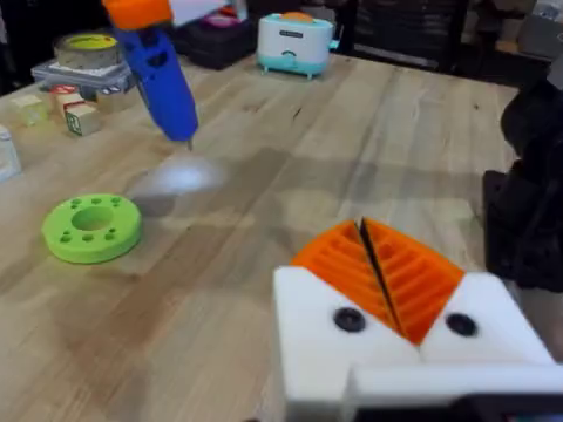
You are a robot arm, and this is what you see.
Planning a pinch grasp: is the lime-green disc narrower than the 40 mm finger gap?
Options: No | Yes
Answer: No
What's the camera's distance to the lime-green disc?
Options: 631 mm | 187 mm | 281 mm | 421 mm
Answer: 421 mm
